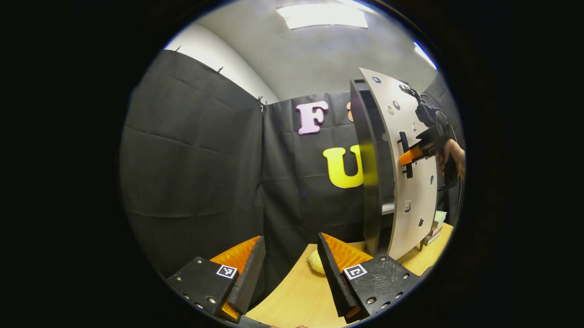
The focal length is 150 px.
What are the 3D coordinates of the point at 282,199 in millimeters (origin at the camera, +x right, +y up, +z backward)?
(-53, -281, -1035)

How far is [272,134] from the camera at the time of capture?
1160mm

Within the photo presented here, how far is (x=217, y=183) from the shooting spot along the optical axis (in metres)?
0.778

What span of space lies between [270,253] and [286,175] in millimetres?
775

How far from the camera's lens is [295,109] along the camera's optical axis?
3.686 feet

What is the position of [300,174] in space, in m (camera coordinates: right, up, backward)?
(0.077, -0.067, -1.017)

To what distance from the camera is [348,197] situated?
88.1cm

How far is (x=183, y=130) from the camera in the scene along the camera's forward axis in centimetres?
58.6

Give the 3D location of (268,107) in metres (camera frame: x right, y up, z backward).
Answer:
(-0.203, 0.613, -1.240)

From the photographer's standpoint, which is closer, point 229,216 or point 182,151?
point 182,151

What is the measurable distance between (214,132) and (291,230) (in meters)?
0.935

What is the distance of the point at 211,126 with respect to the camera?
77.4 centimetres

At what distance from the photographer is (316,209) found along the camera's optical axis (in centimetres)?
94.1

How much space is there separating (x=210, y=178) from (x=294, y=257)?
0.911 metres

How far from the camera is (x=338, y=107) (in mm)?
1001

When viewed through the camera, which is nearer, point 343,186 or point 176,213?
point 176,213

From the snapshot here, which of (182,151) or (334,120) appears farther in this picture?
(334,120)

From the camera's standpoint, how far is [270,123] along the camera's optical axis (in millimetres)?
1187

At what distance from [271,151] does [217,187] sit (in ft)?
1.722

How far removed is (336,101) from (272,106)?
574 millimetres

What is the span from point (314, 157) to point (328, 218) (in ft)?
1.627
